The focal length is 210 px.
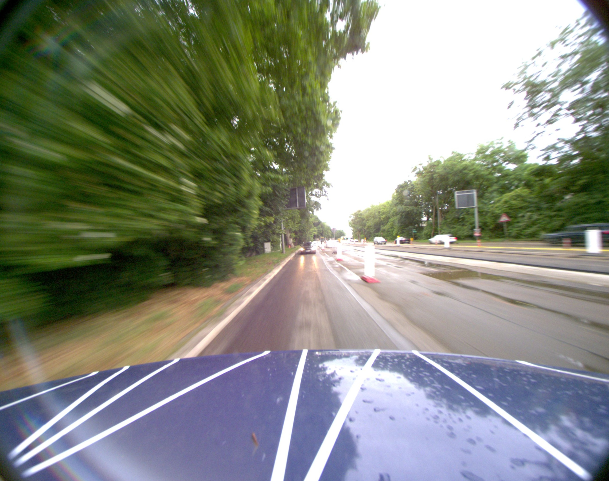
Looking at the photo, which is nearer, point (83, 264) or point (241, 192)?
point (83, 264)

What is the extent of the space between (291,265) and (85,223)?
12.0 m

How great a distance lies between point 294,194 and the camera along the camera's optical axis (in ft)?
76.7

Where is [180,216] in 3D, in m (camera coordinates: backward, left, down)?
(-3.68, 2.16, -0.46)

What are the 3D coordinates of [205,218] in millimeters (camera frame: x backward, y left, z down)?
(-6411, 3011, -729)

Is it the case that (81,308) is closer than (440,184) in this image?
Yes

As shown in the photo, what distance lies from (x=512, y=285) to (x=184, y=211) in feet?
31.1

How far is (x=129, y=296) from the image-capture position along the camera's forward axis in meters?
5.11

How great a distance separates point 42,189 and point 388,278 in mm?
9276

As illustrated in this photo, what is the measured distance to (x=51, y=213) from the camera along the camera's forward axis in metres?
2.47

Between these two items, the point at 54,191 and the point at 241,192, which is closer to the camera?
the point at 54,191

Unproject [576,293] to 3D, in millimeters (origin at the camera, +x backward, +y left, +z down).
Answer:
(-5584, -7081, 1312)

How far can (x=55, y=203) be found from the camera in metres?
2.39

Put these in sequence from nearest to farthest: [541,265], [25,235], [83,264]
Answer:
[25,235] → [83,264] → [541,265]

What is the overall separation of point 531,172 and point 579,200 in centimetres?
787

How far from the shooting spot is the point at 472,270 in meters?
9.49

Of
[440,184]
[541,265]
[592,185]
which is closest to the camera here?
[541,265]

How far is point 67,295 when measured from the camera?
4309mm

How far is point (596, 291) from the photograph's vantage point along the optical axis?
5814mm

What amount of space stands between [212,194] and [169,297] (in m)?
3.60

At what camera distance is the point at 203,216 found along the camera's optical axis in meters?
6.34

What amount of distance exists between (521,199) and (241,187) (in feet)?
114

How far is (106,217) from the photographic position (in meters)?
2.86
